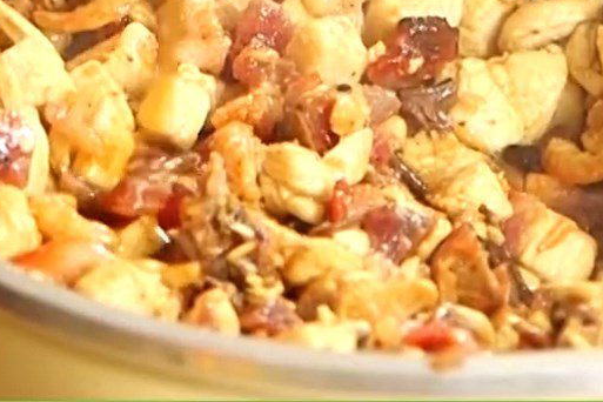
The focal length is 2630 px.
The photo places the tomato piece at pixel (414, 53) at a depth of 22.1 inches.
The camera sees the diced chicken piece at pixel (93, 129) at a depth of 20.4 inches.
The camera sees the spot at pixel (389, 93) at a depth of 21.8 inches.
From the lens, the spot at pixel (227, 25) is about 22.4 inches away.
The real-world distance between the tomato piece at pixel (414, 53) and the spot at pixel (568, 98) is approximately 1.5 inches.
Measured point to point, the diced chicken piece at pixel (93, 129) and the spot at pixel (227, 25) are 2.4 inches apart.
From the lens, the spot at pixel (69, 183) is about 20.4 inches away.
